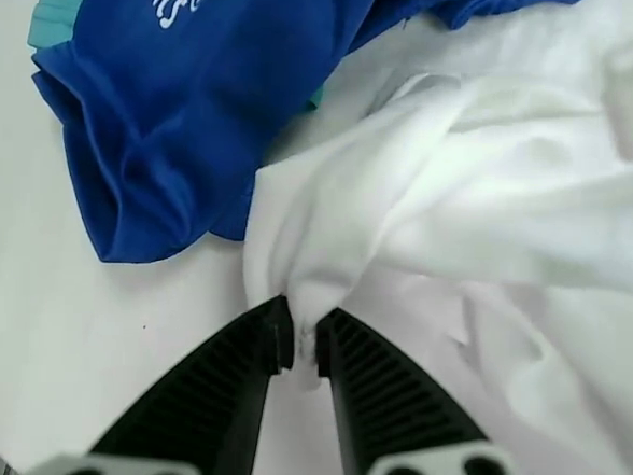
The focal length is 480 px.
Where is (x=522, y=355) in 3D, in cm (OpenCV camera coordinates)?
(5.8, 3.3, 13.5)

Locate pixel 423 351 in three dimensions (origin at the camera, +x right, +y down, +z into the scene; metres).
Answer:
(0.034, 0.037, 0.155)

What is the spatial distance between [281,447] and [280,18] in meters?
0.14

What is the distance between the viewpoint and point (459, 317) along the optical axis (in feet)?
0.49

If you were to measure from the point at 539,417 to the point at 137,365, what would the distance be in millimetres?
160

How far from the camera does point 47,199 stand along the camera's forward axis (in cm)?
25.3

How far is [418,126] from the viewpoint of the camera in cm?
14.1

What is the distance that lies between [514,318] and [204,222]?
0.365 feet

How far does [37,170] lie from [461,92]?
22.3cm

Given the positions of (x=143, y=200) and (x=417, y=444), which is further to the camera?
(x=143, y=200)

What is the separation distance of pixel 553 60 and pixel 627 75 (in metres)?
0.02

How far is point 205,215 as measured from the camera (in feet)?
0.59

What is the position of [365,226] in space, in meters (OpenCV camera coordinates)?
(0.014, -0.003, 0.142)

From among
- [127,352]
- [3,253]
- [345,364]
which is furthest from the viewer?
[3,253]

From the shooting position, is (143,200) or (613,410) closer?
(613,410)

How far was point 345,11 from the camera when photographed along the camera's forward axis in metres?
0.14

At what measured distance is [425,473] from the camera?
0.07 metres

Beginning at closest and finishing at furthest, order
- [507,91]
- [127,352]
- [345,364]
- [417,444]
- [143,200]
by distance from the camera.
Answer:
1. [417,444]
2. [345,364]
3. [507,91]
4. [143,200]
5. [127,352]

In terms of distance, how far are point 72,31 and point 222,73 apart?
117 mm

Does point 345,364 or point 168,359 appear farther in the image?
point 168,359

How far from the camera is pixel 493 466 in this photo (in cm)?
7.5

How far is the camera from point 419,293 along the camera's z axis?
15.4cm

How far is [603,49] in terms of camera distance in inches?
5.75
